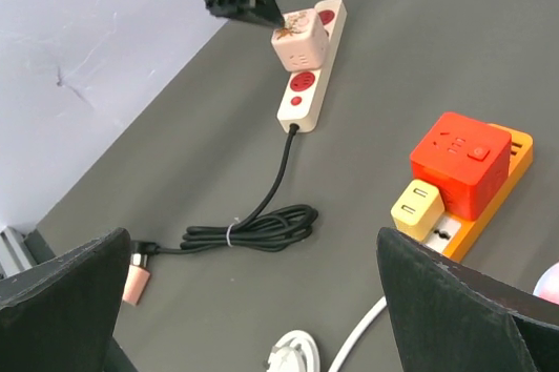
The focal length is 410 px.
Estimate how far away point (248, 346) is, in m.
0.415
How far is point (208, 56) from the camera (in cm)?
77.0
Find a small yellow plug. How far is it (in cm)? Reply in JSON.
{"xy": [416, 212], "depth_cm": 33.6}
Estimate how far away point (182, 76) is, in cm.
77.0
